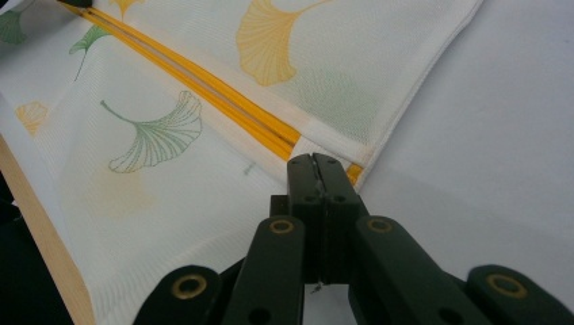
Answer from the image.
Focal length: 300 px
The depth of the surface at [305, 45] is 14 centimeters.
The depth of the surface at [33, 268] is 19 centimeters.
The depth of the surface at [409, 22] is 12 centimeters.
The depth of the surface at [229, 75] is 15 centimeters.
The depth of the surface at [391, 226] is 7 centimeters.
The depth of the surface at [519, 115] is 9 centimeters.
